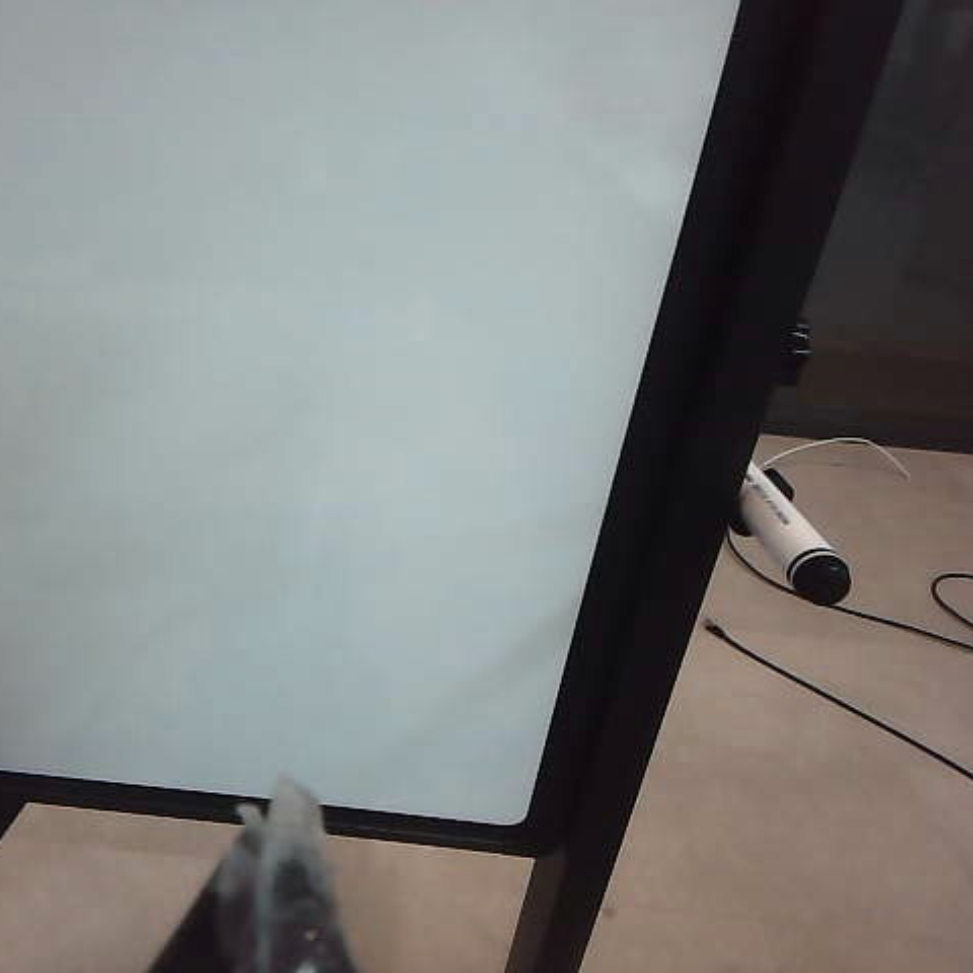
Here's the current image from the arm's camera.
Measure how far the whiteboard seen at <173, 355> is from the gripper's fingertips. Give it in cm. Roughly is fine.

22 cm.

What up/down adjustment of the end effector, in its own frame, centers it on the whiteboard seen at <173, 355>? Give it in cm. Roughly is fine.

Down: 4 cm.

